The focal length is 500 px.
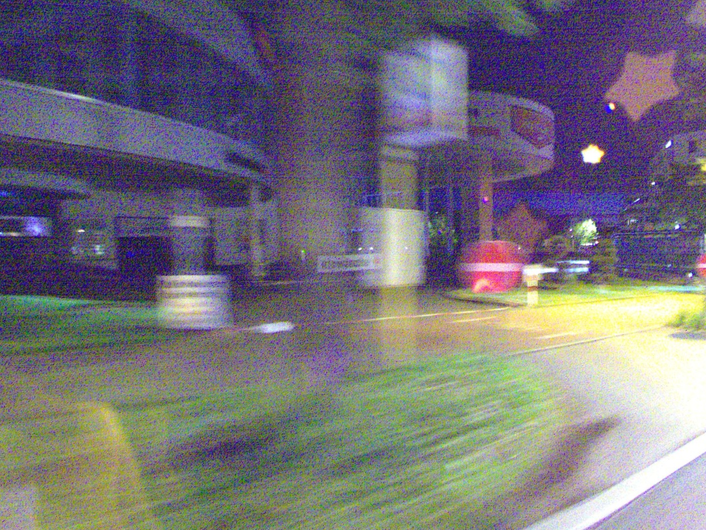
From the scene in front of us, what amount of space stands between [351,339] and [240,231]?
1402 inches

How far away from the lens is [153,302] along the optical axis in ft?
34.2

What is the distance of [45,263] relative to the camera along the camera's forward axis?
110 feet

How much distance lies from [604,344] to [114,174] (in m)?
26.4

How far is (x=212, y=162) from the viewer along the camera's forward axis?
2032 cm

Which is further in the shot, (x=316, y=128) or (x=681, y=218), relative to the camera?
(x=681, y=218)

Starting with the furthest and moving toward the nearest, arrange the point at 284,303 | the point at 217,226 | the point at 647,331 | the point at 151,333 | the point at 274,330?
the point at 217,226
the point at 284,303
the point at 647,331
the point at 274,330
the point at 151,333

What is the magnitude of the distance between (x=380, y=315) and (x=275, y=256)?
112ft

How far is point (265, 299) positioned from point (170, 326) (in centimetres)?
686

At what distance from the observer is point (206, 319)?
815 cm

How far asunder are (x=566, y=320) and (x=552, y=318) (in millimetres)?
343

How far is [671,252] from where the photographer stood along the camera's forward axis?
27.3 meters

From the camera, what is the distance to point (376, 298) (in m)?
16.2

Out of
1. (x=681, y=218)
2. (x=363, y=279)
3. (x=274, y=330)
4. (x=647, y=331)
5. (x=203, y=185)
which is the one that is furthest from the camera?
(x=681, y=218)

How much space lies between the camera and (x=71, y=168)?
25.1 m

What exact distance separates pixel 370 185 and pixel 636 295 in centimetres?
5581

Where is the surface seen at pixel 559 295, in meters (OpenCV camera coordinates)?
(6.91, 0.97, 16.20)

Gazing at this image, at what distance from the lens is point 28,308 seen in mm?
9124

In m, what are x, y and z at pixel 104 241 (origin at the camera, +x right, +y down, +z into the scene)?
(-16.84, -1.51, 35.21)

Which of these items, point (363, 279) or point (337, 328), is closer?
point (337, 328)

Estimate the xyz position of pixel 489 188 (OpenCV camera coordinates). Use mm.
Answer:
(18805, -10051, 67090)

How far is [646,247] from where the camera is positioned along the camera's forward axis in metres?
29.4
